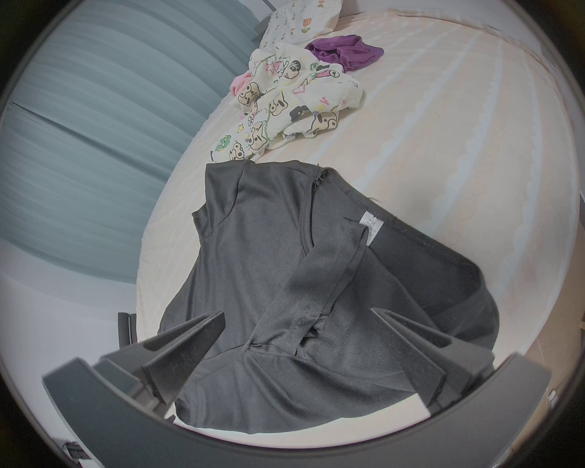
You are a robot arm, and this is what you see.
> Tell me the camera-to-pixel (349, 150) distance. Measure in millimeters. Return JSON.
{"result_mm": 167}
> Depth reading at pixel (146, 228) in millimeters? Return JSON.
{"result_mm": 1032}
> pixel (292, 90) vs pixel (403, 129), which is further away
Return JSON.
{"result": "pixel (292, 90)"}
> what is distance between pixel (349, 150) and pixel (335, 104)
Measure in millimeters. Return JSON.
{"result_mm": 64}
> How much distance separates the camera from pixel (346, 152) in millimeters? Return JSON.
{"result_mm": 169}
